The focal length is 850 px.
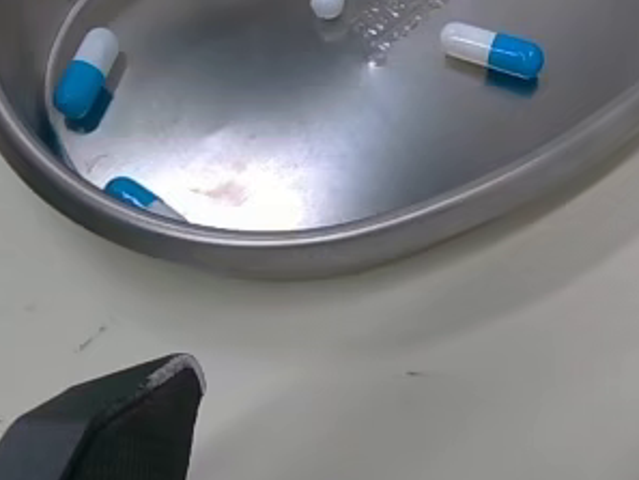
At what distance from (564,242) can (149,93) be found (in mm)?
92

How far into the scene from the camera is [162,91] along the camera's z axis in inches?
7.34

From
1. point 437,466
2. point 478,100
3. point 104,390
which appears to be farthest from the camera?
point 478,100

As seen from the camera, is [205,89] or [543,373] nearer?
[543,373]

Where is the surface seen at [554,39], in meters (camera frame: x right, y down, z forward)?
(0.052, -0.044, 0.187)

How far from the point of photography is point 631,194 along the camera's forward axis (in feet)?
0.543

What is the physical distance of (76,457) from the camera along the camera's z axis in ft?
0.229

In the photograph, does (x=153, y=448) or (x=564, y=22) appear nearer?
(x=153, y=448)

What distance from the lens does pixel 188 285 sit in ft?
0.558

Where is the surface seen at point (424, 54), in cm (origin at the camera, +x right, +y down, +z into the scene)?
(2.4, -4.0, 18.8)

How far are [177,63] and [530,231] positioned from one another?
84 millimetres

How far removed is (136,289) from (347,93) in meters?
0.061

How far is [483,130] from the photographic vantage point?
0.177 metres

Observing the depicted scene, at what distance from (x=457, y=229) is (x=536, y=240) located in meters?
0.027

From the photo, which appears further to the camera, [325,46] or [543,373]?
[325,46]

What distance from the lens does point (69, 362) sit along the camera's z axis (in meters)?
0.164

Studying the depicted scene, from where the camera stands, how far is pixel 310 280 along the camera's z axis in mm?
163

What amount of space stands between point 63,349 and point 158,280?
2.2 cm

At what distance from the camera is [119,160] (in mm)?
178

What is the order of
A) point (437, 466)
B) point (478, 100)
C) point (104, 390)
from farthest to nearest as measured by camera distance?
point (478, 100), point (437, 466), point (104, 390)

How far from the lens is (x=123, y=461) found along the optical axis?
0.078m

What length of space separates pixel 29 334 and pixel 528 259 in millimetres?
98

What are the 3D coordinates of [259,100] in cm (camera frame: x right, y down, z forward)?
(-1.2, -2.9, 18.7)
